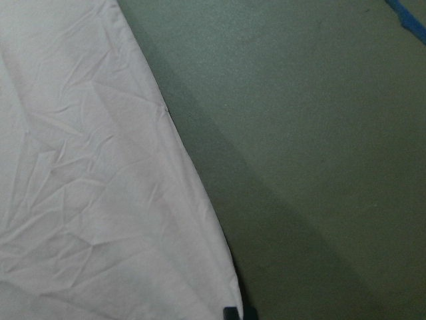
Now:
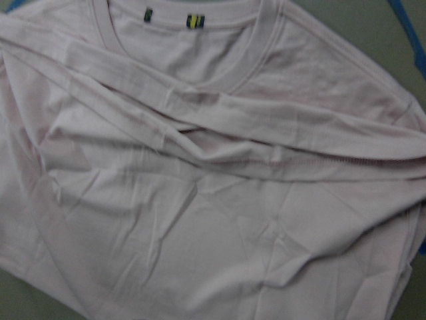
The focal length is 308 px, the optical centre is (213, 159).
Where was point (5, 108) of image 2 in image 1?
out of view
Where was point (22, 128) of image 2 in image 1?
out of view
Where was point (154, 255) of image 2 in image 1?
out of view
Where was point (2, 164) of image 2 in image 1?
out of view
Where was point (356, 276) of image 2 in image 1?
out of view
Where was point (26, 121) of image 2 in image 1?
out of view
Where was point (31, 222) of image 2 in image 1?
out of view
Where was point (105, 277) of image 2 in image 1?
out of view
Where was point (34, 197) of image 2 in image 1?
out of view
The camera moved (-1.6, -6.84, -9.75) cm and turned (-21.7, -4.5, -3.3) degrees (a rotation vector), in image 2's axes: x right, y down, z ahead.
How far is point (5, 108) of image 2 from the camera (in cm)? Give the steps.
In image 1: out of view, so can't triangulate
Depth by eye ~ 36.3 cm
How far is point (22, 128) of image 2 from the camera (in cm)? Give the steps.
In image 1: out of view, so can't triangulate
Depth by eye ~ 35.8 cm
